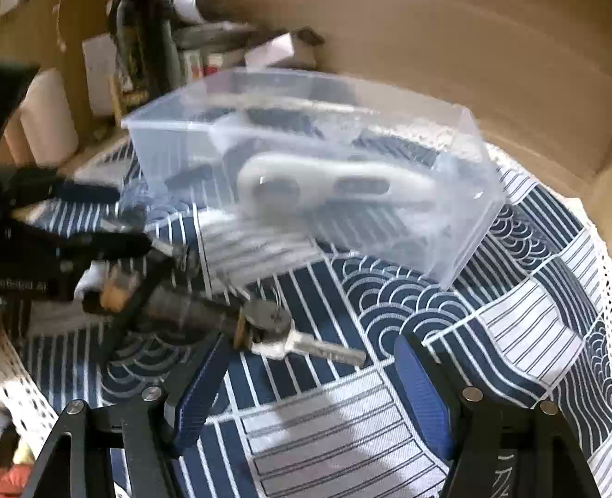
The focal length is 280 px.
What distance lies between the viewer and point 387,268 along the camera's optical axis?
174 mm

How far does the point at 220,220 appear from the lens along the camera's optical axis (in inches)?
7.78

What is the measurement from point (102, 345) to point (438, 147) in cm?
34.2

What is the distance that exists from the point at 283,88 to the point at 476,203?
244mm

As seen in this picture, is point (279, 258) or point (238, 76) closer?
point (279, 258)

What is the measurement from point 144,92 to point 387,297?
376 mm

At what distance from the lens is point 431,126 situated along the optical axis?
0.806 feet

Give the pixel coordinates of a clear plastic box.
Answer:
[465,233]

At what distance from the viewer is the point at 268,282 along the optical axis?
0.17 metres

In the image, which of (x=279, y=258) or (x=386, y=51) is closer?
(x=279, y=258)

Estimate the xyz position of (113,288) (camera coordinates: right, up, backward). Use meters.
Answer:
(-0.097, -0.018, -0.119)

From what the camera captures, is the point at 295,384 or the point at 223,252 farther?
the point at 223,252

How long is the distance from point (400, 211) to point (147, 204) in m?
0.20

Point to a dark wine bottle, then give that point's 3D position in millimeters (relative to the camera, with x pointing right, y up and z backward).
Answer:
[133, 52], at (-217, 251, -246)

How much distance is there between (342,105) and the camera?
0.28 m

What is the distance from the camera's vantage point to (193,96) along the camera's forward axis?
230 mm

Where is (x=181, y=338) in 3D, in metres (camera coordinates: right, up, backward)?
(-0.067, -0.047, -0.137)

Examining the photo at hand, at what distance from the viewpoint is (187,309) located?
0.417ft

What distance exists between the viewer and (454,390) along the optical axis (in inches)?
2.63

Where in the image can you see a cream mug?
(45, 117)
